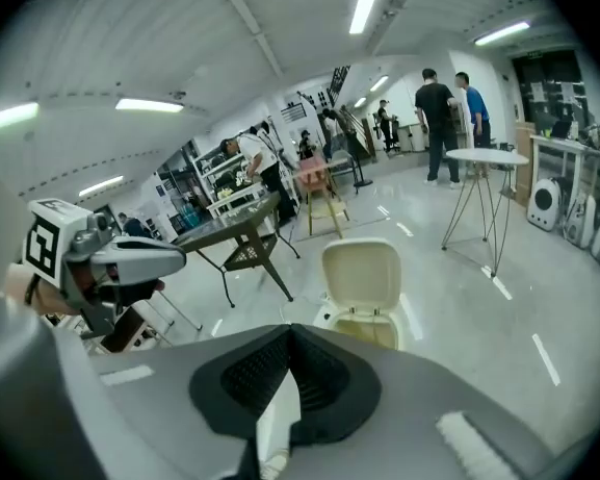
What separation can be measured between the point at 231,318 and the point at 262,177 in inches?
72.83

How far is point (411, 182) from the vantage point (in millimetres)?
2292

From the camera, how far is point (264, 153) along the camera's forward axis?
6.340 feet

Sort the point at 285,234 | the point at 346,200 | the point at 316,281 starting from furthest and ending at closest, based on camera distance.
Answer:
the point at 346,200 → the point at 285,234 → the point at 316,281

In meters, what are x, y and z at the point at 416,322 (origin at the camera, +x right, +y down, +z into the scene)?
(0.590, 0.403, 0.632)

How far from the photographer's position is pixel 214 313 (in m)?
1.15

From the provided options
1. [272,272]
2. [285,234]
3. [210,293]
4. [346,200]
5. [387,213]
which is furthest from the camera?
[346,200]

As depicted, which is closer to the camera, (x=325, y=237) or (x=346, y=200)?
(x=325, y=237)

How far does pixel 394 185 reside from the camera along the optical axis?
2412 millimetres

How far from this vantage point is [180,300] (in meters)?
1.48

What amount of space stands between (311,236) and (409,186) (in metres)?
1.82

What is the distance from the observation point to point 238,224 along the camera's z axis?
29.02 inches

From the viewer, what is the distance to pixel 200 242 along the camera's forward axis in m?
0.83

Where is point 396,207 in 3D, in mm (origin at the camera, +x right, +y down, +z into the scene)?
(1162, -393, 1722)

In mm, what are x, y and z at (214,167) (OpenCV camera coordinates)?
(-1914, -1679, 3114)

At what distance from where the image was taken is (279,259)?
1572 millimetres

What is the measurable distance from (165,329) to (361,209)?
263.8 centimetres

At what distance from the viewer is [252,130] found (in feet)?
8.22

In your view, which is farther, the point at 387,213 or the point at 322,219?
the point at 322,219

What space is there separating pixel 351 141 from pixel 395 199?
1564mm

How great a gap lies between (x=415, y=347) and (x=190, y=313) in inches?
68.92

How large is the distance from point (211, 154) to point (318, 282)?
366.0 centimetres
